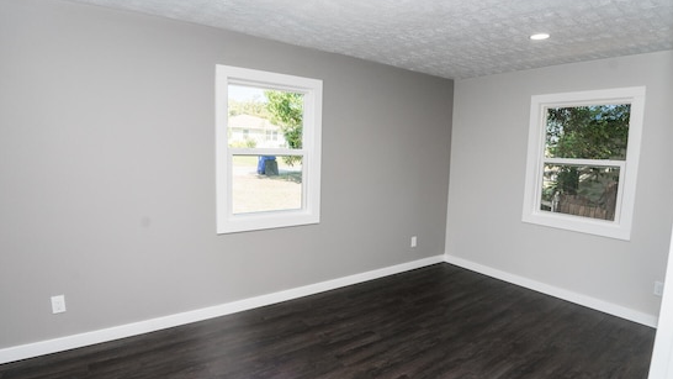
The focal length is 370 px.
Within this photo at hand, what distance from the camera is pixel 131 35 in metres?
2.70

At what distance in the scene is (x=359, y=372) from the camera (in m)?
2.51

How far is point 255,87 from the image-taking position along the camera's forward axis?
3.39 metres

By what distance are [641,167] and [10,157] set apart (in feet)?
16.6

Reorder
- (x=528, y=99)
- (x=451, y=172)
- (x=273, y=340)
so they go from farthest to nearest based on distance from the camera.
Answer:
(x=451, y=172)
(x=528, y=99)
(x=273, y=340)

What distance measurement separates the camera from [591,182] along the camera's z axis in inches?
152

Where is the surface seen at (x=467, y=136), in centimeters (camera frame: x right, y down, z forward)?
(171, -69, 480)

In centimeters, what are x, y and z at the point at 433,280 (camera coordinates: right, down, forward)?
(113, 107, 432)

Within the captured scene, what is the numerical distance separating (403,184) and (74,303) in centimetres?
342

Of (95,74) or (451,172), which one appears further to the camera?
(451,172)

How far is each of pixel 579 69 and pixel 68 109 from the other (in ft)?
14.9

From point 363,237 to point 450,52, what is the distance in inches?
84.0

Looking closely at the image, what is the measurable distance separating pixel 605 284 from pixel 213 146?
3.97 meters

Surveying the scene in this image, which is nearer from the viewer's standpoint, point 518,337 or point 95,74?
point 95,74

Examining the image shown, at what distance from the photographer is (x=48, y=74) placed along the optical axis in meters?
2.45

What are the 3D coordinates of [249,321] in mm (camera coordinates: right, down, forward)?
(-753, 1143, 3185)

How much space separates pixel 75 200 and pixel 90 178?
0.60 feet

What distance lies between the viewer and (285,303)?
142 inches

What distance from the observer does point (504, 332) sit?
315cm

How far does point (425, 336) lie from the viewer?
3039 millimetres

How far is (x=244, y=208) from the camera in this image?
3469 mm

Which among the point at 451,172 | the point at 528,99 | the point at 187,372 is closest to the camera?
the point at 187,372

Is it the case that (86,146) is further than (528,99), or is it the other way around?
(528,99)
